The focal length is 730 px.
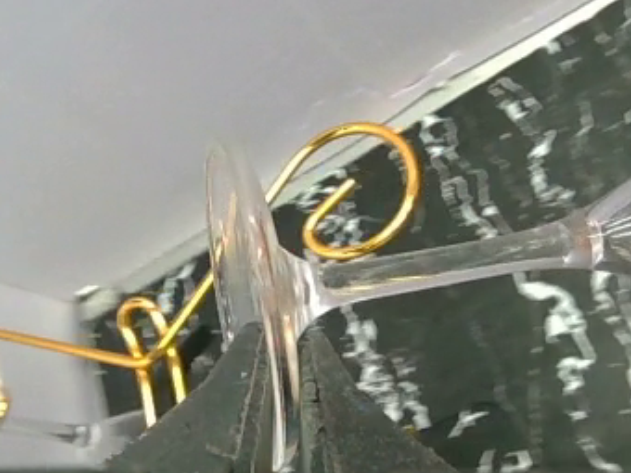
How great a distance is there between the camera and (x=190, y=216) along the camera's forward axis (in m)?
0.660

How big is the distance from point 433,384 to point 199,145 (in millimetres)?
263

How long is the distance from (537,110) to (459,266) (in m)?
0.403

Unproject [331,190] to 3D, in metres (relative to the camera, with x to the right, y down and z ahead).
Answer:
(0.013, -0.038, 0.609)

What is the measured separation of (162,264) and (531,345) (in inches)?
13.65

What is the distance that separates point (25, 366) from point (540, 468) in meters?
0.444

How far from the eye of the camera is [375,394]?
0.531 m

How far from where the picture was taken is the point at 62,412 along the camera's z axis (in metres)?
0.652

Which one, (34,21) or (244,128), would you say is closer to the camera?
(34,21)

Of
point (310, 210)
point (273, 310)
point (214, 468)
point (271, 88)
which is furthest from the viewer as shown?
point (310, 210)

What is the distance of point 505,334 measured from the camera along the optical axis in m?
0.499

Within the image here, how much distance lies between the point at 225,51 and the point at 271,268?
1.299ft

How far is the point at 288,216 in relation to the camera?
0.622 metres

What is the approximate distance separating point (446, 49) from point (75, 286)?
0.412 m

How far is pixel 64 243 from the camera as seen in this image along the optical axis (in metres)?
0.645

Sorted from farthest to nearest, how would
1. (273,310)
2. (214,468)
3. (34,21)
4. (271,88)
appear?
(271,88) > (34,21) > (273,310) > (214,468)

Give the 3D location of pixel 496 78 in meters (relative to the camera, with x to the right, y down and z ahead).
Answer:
(0.139, -0.121, 0.566)

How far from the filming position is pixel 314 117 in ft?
1.971

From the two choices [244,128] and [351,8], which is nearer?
[351,8]

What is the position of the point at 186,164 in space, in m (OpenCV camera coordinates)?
(-0.107, -0.060, 0.605)

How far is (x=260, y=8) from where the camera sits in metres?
0.498

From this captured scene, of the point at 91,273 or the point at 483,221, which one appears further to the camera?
the point at 91,273

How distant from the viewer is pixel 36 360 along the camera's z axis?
2.155 feet
